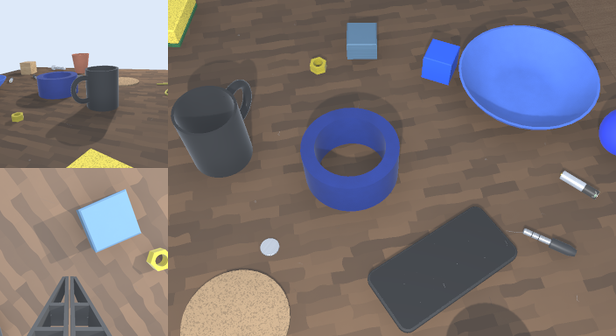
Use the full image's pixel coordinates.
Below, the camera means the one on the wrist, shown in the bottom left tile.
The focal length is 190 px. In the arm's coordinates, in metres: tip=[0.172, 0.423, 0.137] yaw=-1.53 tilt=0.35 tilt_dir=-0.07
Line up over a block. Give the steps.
Block: at (108, 221)
Where the gripper would land: (66, 256)
Error right in the picture: about 0.034 m
Error up in the picture: about 0.036 m
Picture right, in the arm's axes = (cos(yaw), sin(yaw)) = (cos(-1.53), sin(-1.53)) = (0.041, -0.999)
Picture up, in the arm's axes = (-sin(yaw), cos(yaw)) = (0.999, 0.041)
Move = error right * picture right + error up * picture up = 0.034 * (0.041, -0.999) + 0.036 * (0.999, 0.041) = (0.037, -0.032) m
New position = tip + move = (0.172, 0.423) + (0.037, -0.032) = (0.209, 0.391) m
Length of the move = sqrt(0.037^2 + (-0.032)^2) = 0.049 m
Lined up already (within 0.02 m)? 0.049 >= 0.02, so no
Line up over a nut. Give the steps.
Nut: at (163, 262)
Where the gripper would land: (66, 256)
Error right in the picture: about 0.097 m
Error up in the picture: about -0.006 m
Picture right, in the arm's axes = (cos(yaw), sin(yaw)) = (cos(-1.53), sin(-1.53)) = (0.041, -0.999)
Picture up, in the arm's axes = (-sin(yaw), cos(yaw)) = (0.999, 0.041)
Move = error right * picture right + error up * picture up = 0.097 * (0.041, -0.999) + (-0.006) * (0.999, 0.041) = (-0.002, -0.097) m
New position = tip + move = (0.172, 0.423) + (-0.002, -0.097) = (0.170, 0.326) m
Length of the move = sqrt((-0.002)^2 + (-0.097)^2) = 0.097 m
Lined up already (within 0.02 m)? 0.097 >= 0.02, so no
